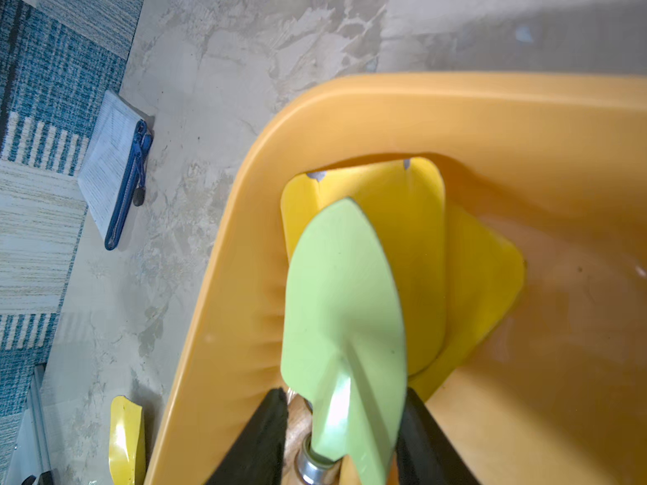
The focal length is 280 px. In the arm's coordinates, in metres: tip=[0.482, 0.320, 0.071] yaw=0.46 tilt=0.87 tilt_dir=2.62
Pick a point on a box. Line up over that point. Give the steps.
Box: at (505, 99)
Where the gripper would land: (395, 380)
Offset right in the image ≈ 0.058 m
Offset up in the image ≈ 0.072 m
Image right, in the arm's axes = (cos(yaw), sin(yaw)) = (cos(0.46), sin(0.46)) = (0.896, 0.444)
Image up, in the arm's axes = (-sin(yaw), cos(yaw)) = (-0.444, 0.896)
Move = offset right × image right + offset up × image up = 0.058 × (0.896, 0.444) + 0.072 × (-0.444, 0.896) = (0.020, 0.090) m
Goal = tip + move = (0.482, 0.320) + (0.020, 0.090) = (0.502, 0.410) m
Length of the move = √(0.020² + 0.090²) = 0.092 m
Already lined up (within 0.02 m)? 0.092 ≥ 0.02, so no
